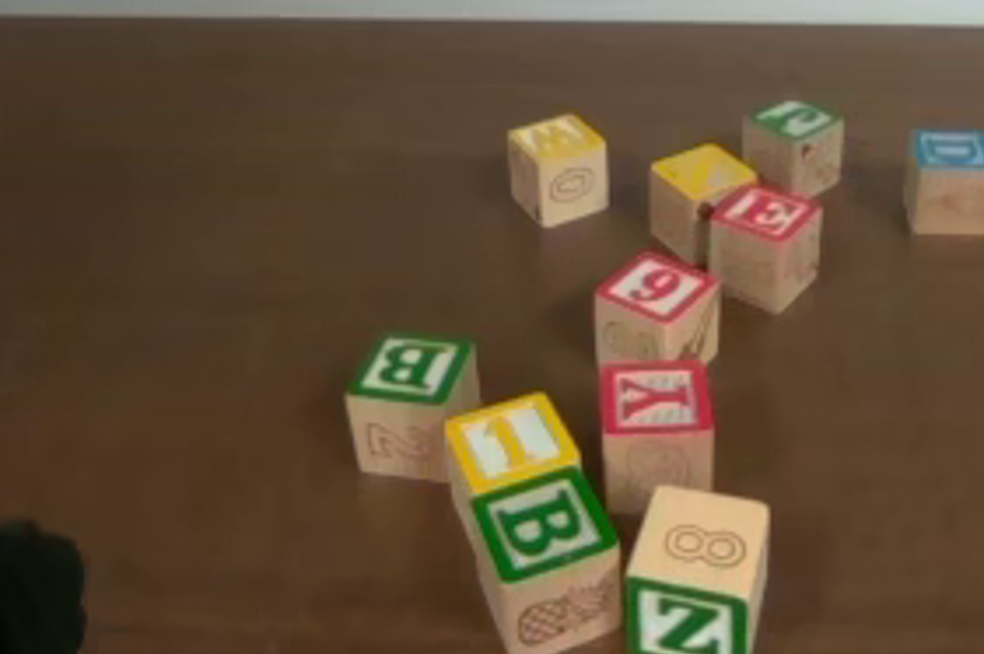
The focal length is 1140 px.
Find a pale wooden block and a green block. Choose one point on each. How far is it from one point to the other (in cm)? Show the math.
Pale wooden block: pixel (702, 540), depth: about 27.4 cm
Green block: pixel (688, 624), depth: about 26.8 cm
Difference in the image plane: about 1.9 cm
Depth difference = 27.4 - 26.8 = 0.6 cm
Distance = sqrt(difference in the image plane^2 + depth difference^2) = sqrt(1.9^2 + 0.6^2) = 2.0 cm
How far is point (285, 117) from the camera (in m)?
0.539
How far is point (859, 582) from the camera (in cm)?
30.0
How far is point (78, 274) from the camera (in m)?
0.430
